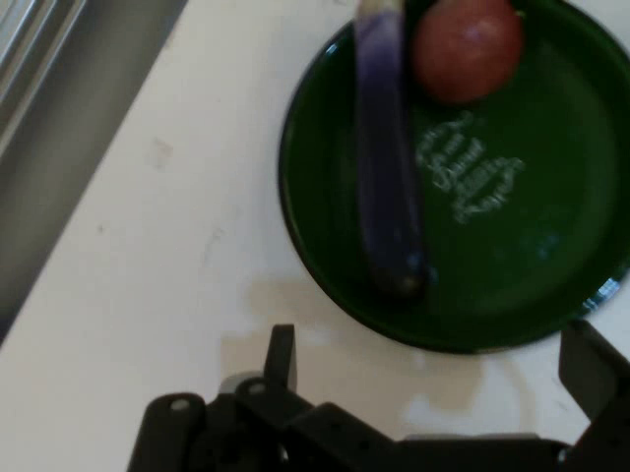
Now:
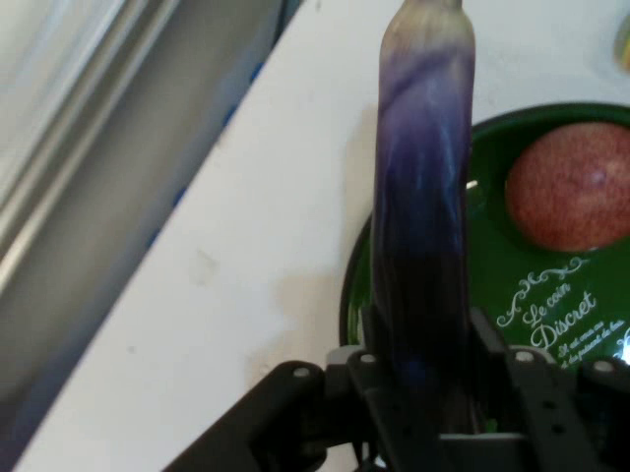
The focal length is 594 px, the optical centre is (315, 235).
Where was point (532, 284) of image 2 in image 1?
[432, 136]
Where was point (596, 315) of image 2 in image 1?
[484, 156]
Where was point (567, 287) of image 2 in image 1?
[460, 135]
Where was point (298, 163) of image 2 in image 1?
[237, 55]
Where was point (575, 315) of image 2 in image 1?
[468, 158]
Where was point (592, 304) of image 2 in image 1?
[481, 147]
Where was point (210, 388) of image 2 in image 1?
[173, 255]
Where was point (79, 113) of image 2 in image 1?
[34, 36]
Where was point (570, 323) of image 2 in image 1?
[465, 165]
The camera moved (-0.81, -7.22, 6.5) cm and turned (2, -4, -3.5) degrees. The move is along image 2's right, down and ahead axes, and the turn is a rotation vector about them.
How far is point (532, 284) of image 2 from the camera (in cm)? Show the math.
Same point in image 1: (432, 136)
Lens distortion: small
Corrected for the turn = (432, 136) rotated by (-2, 4, 3.5) degrees = (480, 164)
Disparity in y = 164 - 284 = -120 px
Pixels from centre = 164 - 235 = -71 px
Depth = (focal length × move down - pixels from centre × move ahead) / disparity = (594 × (-7.22) - (-71) × 6.5) / (-120) = (-4288.68 - (-461.5)) / (-120) = -3827.18 / (-120) = 31.9 cm
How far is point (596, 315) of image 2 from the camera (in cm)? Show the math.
Same point in image 1: (484, 156)
Lens distortion: small
Corrected for the turn = (484, 156) rotated by (-2, 4, 3.5) degrees = (533, 187)
Disparity in y = 187 - 315 = -128 px
Pixels from centre = 187 - 235 = -48 px
Depth = (focal length × move down - pixels from centre × move ahead) / disparity = (594 × (-7.22) - (-48) × 6.5) / (-128) = (-4288.68 - (-312)) / (-128) = -3976.68 / (-128) = 31.1 cm
